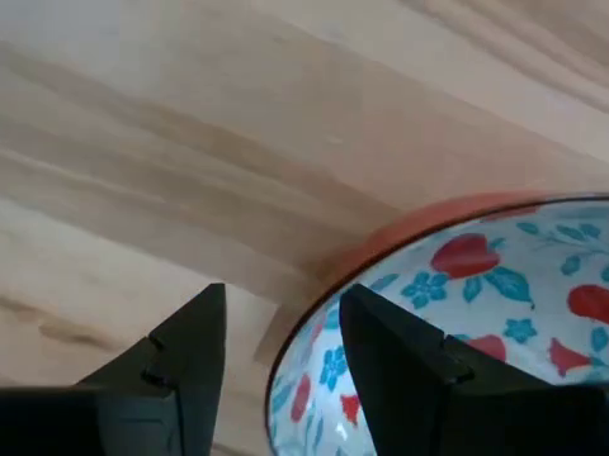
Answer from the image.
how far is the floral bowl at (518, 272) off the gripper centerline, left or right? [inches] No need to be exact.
3 inches right, roughly.

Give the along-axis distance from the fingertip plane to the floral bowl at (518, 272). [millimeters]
The floral bowl at (518, 272): 25 millimeters.

